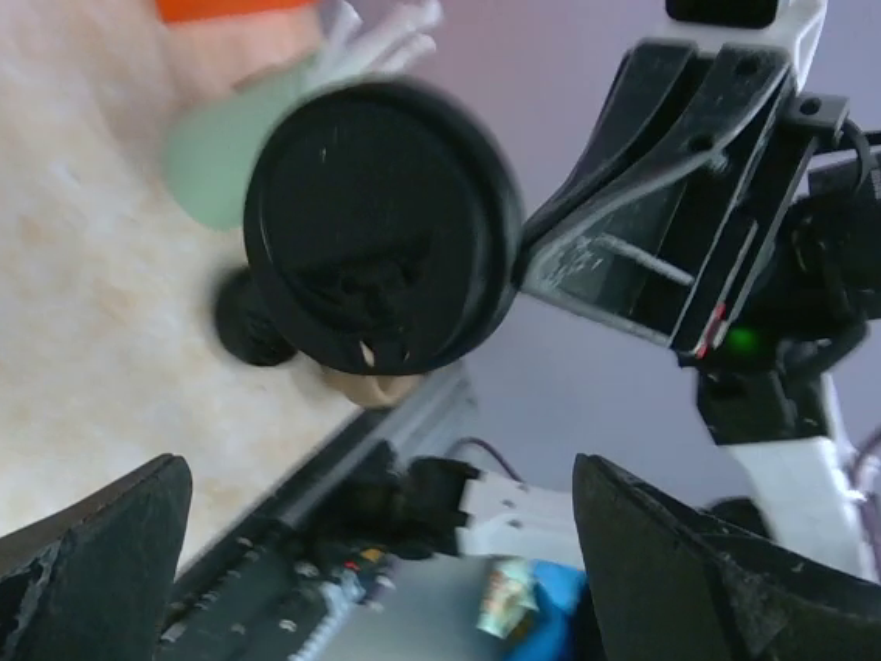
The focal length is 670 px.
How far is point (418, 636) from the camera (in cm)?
77.4
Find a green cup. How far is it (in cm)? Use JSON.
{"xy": [222, 131], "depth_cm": 51.3}
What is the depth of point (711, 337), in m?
0.236
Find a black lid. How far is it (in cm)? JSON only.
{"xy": [382, 221], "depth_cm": 18.7}
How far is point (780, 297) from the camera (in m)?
0.308
